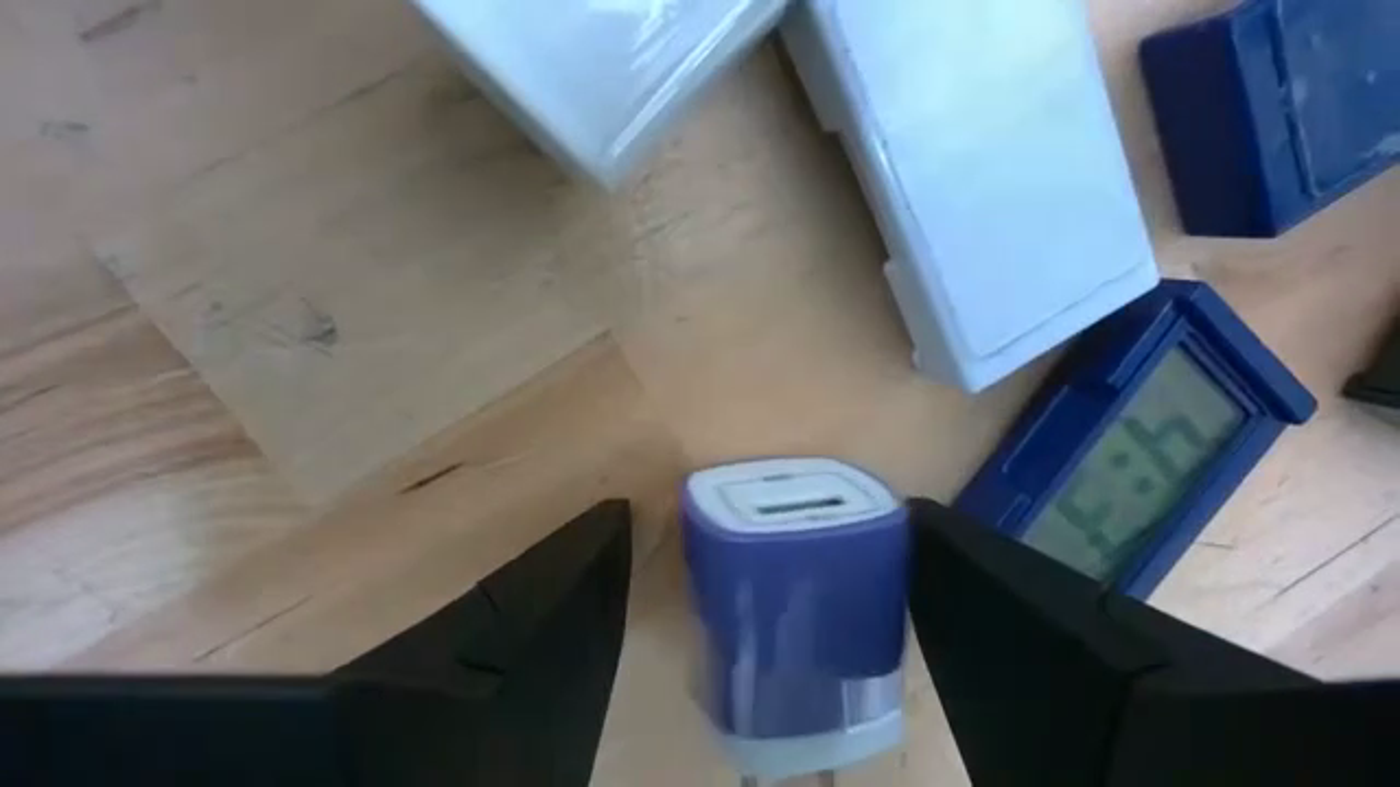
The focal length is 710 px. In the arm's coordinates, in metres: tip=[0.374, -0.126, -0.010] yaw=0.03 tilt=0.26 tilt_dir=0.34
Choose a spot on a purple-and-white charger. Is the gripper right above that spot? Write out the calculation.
Purple-and-white charger: pixel (795, 591)
Spot straight below the gripper: (771, 523)
Error right in the image ≈ -0.005 m (as if seen from straight overhead; perspective puts the point's pixel right of the landing spot)
Error up in the image ≈ 0.002 m
Image right, in the arm's axes = (cos(yaw), sin(yaw)) = (cos(0.03), sin(0.03)) = (1.000, 0.030)
Image up, in the arm's axes = (-sin(yaw), cos(yaw)) = (-0.030, 1.000)
Move = error right · image right + error up · image up = -0.005 · (1.000, 0.030) + 0.002 · (-0.030, 1.000) = (-0.005, 0.002) m
Goal = tip + move = (0.374, -0.126) + (-0.005, 0.002) = (0.369, -0.124) m
Length of the move = √((-0.005)² + 0.002²) = 0.005 m
Lined up (within 0.02 m)? 0.005 < 0.02, so yes
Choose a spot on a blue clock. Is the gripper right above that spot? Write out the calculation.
Blue clock: pixel (1134, 460)
Spot straight below the gripper: (771, 523)
Error right in the image ≈ 0.057 m
Error up in the image ≈ 0.009 m
Image right, in the arm's axes = (cos(yaw), sin(yaw)) = (cos(0.03), sin(0.03)) = (1.000, 0.030)
Image up, in the arm's axes = (-sin(yaw), cos(yaw)) = (-0.030, 1.000)
Move = error right · image right + error up · image up = 0.057 · (1.000, 0.030) + 0.009 · (-0.030, 1.000) = (0.057, 0.011) m
Goal = tip + move = (0.374, -0.126) + (0.057, 0.011) = (0.431, -0.115) m
Length of the move = √(0.057² + 0.011²) = 0.058 m
Lined up (within 0.02 m)? 0.058 ≥ 0.02, so no
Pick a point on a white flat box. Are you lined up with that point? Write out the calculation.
White flat box: pixel (970, 165)
Spot straight below the gripper: (771, 523)
Error right in the image ≈ 0.022 m
Error up in the image ≈ 0.053 m
Image right, in the arm's axes = (cos(yaw), sin(yaw)) = (cos(0.03), sin(0.03)) = (1.000, 0.030)
Image up, in the arm's axes = (-sin(yaw), cos(yaw)) = (-0.030, 1.000)
Move = error right · image right + error up · image up = 0.022 · (1.000, 0.030) + 0.053 · (-0.030, 1.000) = (0.020, 0.054) m
Goal = tip + move = (0.374, -0.126) + (0.020, 0.054) = (0.394, -0.072) m
Length of the move = √(0.020² + 0.054²) = 0.058 m
Lined up (within 0.02 m)? 0.058 ≥ 0.02, so no
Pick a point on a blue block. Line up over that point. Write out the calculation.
Blue block: pixel (1291, 108)
Spot straight below the gripper: (771, 523)
Error right in the image ≈ 0.072 m
Error up in the image ≈ 0.061 m
Image right, in the arm's axes = (cos(yaw), sin(yaw)) = (cos(0.03), sin(0.03)) = (1.000, 0.030)
Image up, in the arm's axes = (-sin(yaw), cos(yaw)) = (-0.030, 1.000)
Move = error right · image right + error up · image up = 0.072 · (1.000, 0.030) + 0.061 · (-0.030, 1.000) = (0.070, 0.063) m
Goal = tip + move = (0.374, -0.126) + (0.070, 0.063) = (0.444, -0.063) m
Length of the move = √(0.070² + 0.063²) = 0.094 m
Lined up to begin with (within 0.02 m)? 0.094 ≥ 0.02, so no
